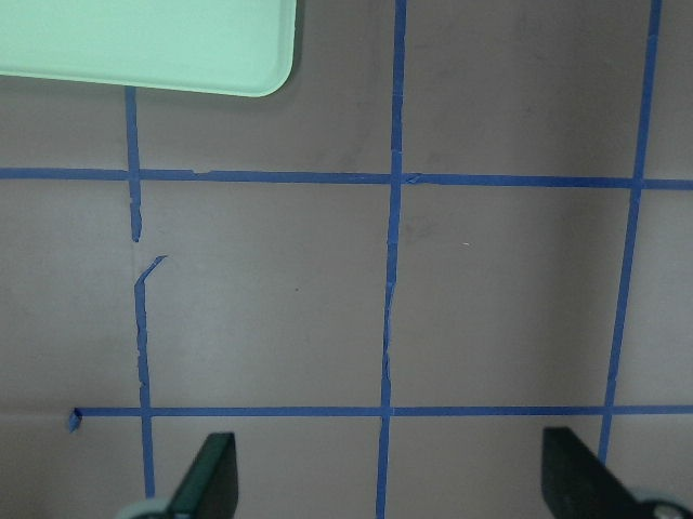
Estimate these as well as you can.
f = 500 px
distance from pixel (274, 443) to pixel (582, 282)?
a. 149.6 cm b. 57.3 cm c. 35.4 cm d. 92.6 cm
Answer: c. 35.4 cm
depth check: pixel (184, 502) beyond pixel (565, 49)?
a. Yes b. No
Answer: b. No
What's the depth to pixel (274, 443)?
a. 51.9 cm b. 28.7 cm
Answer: a. 51.9 cm
